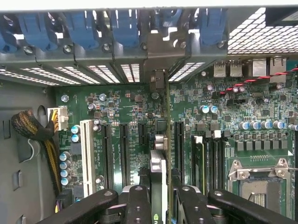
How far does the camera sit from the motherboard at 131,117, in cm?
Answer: 20.8 centimetres or so.
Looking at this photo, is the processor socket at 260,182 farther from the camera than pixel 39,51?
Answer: Yes.
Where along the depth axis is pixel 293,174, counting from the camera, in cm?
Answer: Roughly 21.7 centimetres from the viewpoint.
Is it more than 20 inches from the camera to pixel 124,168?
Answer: No.
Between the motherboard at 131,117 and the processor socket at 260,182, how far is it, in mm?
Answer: Best guess: 171 millimetres.
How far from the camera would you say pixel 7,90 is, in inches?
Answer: About 5.5 inches from the camera.
